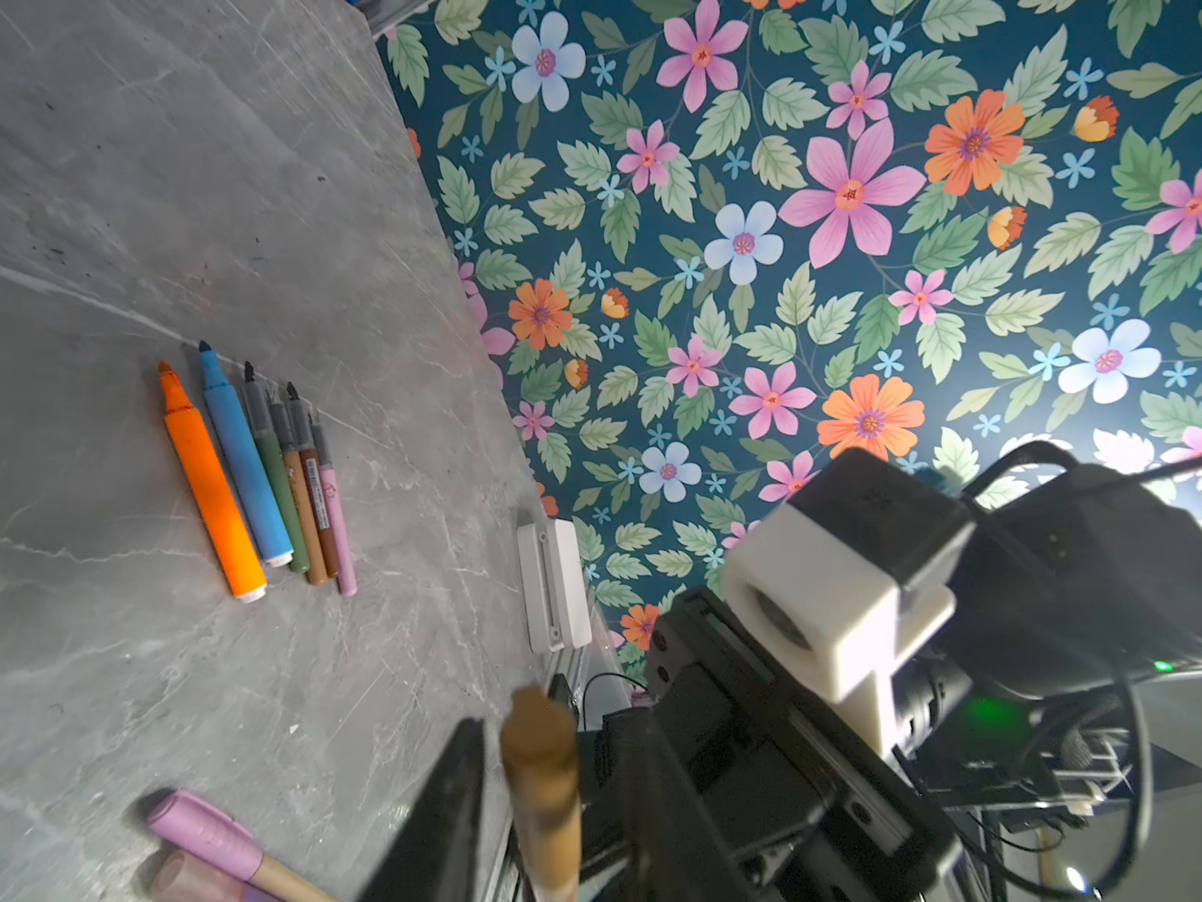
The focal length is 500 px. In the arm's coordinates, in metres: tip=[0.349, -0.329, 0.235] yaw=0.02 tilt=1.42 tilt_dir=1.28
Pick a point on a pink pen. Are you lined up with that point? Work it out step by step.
Pink pen: at (319, 437)
Where the gripper would land if it went straight down: (554, 747)
Gap right in the picture ≈ 0.055 m (measured parallel to the ground, though from here the point appears left of the landing spot)
Gap up in the picture ≈ 0.220 m
Picture right, in the arm's axes = (cos(yaw), sin(yaw)) = (cos(0.02), sin(0.02)) = (1.000, 0.020)
Picture up, in the arm's axes = (-sin(yaw), cos(yaw)) = (-0.020, 1.000)
Move = gap right · picture right + gap up · picture up = 0.055 · (1.000, 0.020) + 0.220 · (-0.020, 1.000) = (0.051, 0.221) m
Goal = tip + move = (0.349, -0.329) + (0.051, 0.221) = (0.400, -0.108) m
Distance to move = √(0.051² + 0.221²) = 0.227 m
Lined up (within 0.02 m)? 0.227 ≥ 0.02, so no
